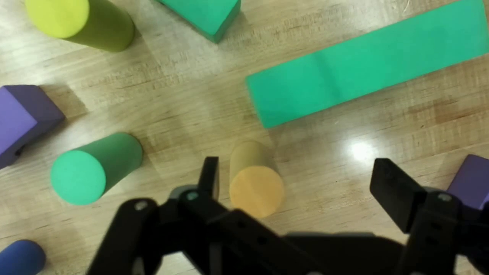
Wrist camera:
<question>So how far away from us is the green cylinder at pixel [92, 166] in this picture in inches? A rough figure will do. Spell it out.</question>
<answer>Seven inches</answer>
<question>How far off is the blue cylinder at pixel [23, 257] from whoever took this picture in inches? A rough figure will do. Spell it out.</question>
<answer>Ten inches</answer>
<question>What's the depth to the tan cylinder at pixel [257, 193] in inches? A rough figure will do. Spell it out.</question>
<answer>Seven inches</answer>
<question>If you measured straight from the tan cylinder at pixel [257, 193] to the blue cylinder at pixel [23, 257] with a ruler, what would you get in inches? A rough figure will do. Spell it out.</question>
<answer>Nine inches</answer>
<question>Is the breadth of the green cylinder at pixel [92, 166] smaller than 3 inches?</question>
<answer>Yes</answer>
<question>Give the true size of the green cylinder at pixel [92, 166] along its longest axis. I need it in inches. A rough figure will do. Spell it out.</question>
<answer>Three inches</answer>
